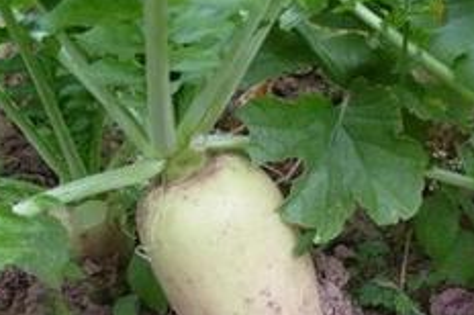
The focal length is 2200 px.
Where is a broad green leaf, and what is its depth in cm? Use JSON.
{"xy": [340, 158], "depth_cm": 115.5}
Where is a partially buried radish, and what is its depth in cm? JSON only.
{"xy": [238, 277], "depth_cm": 113.6}
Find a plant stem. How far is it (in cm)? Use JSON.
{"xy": [434, 174], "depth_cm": 119.3}
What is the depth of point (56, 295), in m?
1.23
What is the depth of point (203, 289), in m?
1.13
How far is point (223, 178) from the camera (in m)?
1.13
